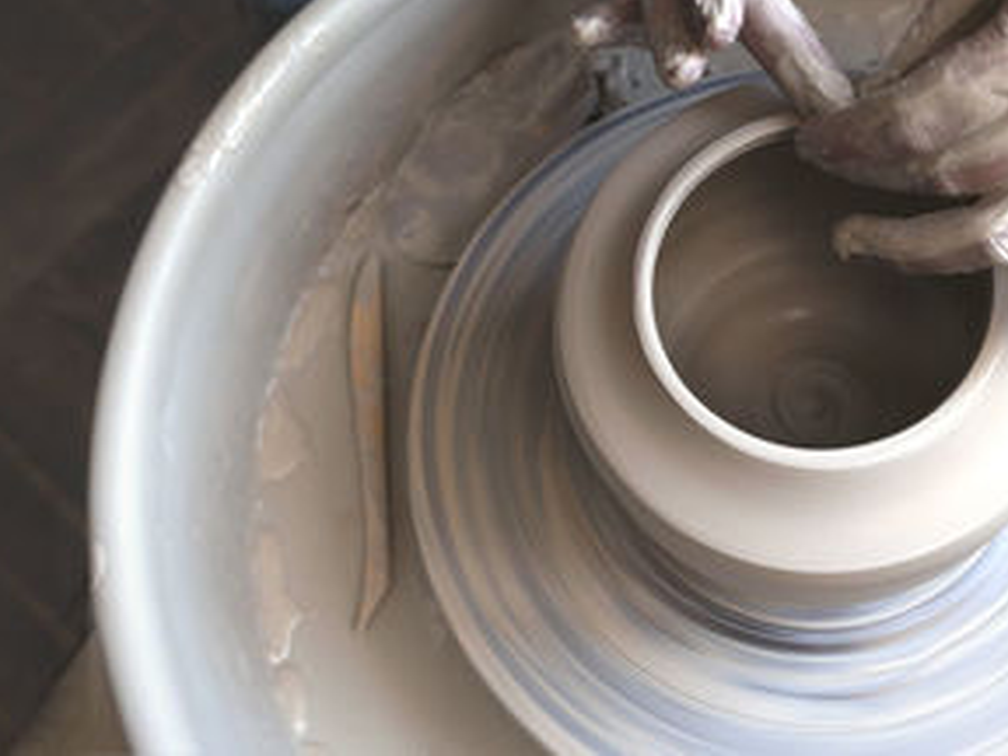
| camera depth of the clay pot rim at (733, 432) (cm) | 80.1 |
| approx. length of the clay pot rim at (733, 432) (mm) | 104 |
